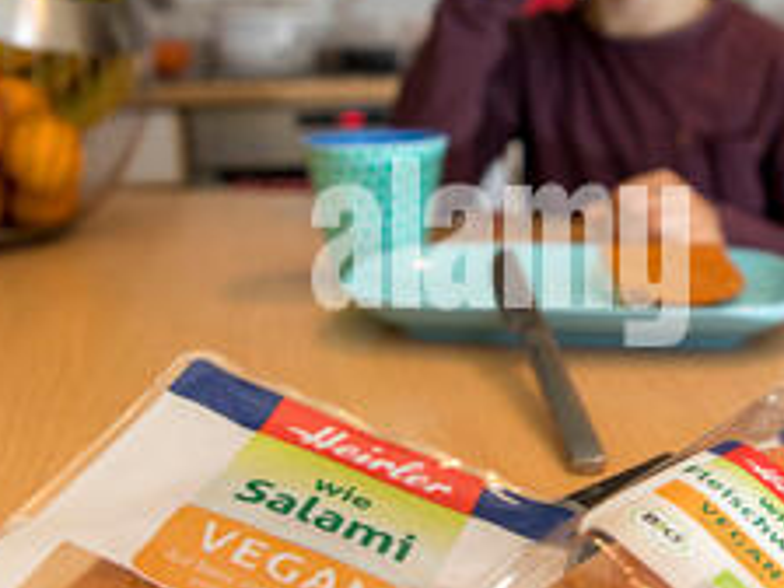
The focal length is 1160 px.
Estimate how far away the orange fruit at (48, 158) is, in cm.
84.6
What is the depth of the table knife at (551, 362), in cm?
57.3
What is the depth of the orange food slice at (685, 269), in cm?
66.0
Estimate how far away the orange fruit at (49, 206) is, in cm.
89.5
